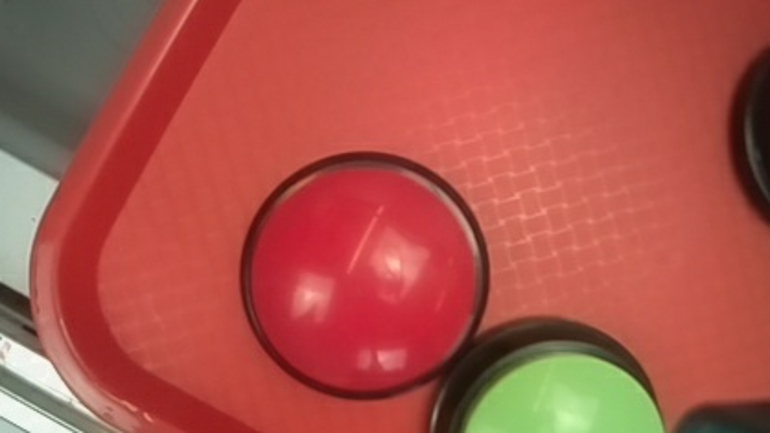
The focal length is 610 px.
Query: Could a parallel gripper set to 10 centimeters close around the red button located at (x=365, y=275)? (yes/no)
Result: Yes.
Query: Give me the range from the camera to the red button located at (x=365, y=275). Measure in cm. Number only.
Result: 18.7
